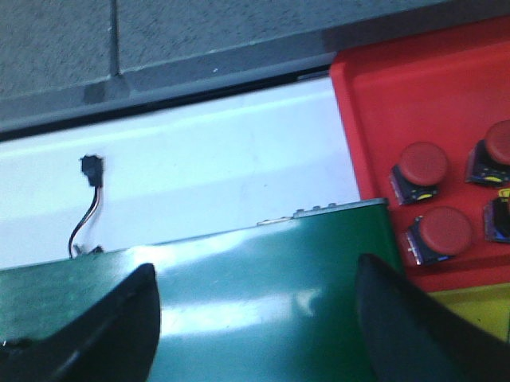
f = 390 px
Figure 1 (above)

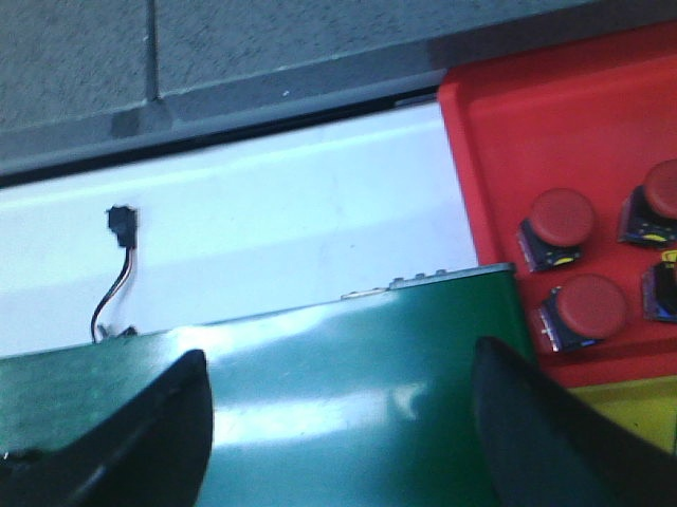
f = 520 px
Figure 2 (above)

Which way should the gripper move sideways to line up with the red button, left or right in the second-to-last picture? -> Right
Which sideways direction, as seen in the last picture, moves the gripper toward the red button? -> Right
